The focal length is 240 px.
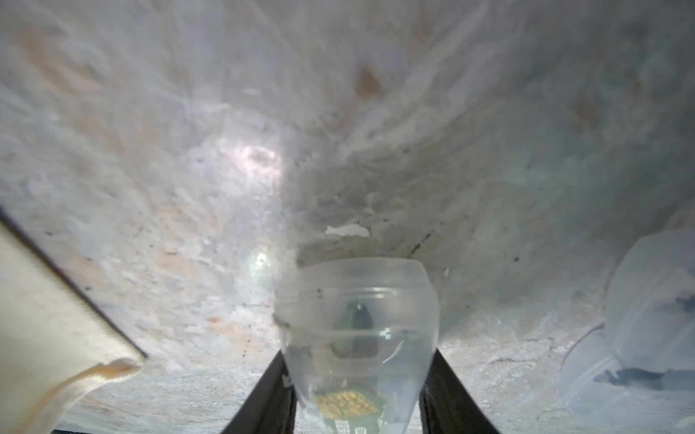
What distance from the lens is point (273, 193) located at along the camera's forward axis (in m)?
0.06

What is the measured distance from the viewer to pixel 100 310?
8.9 centimetres

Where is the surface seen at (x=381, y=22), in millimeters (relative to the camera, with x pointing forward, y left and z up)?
(38, -5, 28)

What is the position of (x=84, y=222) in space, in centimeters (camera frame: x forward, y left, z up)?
(6.4, 7.1, -0.2)

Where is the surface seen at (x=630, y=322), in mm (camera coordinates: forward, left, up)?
(80, -91, -33)

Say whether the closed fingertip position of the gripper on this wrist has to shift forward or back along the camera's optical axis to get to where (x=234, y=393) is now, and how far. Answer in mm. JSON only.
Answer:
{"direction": "forward", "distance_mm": 41}

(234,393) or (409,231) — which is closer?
(409,231)

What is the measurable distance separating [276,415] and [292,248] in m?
0.04

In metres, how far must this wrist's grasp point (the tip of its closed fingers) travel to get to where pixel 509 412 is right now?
0.12

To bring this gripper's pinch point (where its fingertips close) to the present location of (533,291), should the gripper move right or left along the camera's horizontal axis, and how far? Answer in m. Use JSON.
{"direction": "right", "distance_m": 0.055}

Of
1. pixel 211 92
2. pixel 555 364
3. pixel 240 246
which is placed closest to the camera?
pixel 211 92

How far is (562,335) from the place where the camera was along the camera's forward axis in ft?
0.30

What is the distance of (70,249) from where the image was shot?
70 millimetres

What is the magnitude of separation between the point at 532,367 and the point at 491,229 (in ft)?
0.28

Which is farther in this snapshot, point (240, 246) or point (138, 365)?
point (138, 365)

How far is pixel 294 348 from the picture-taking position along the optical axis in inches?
2.72

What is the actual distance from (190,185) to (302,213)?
2.6 centimetres

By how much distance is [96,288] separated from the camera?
81 millimetres

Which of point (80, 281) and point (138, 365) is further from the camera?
point (138, 365)

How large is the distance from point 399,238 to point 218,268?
0.06 metres

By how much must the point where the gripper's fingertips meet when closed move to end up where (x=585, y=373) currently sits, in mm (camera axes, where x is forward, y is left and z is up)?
(8, -98, -12)

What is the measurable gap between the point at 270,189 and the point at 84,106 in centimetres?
3.7

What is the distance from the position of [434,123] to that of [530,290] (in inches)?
2.41

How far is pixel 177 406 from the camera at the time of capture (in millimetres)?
155

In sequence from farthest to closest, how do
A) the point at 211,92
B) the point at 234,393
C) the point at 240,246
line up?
the point at 234,393 → the point at 240,246 → the point at 211,92

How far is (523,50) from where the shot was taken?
40 mm

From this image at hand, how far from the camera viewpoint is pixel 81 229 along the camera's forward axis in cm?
6.6
